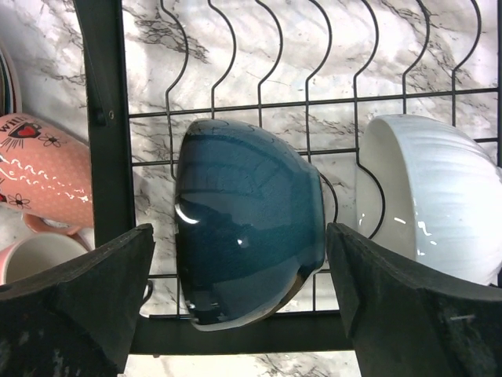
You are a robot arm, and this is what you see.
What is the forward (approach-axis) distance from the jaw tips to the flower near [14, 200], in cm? 4.9 centimetres
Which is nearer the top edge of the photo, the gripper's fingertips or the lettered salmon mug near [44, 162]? The lettered salmon mug near [44, 162]
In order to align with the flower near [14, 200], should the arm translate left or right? Left
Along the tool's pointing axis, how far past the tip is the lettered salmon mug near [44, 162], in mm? 67 millimetres
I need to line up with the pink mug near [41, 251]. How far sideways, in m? Left by 0.159 metres
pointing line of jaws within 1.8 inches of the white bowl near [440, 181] No
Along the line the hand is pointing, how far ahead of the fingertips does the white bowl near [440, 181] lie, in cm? 0.7 centimetres
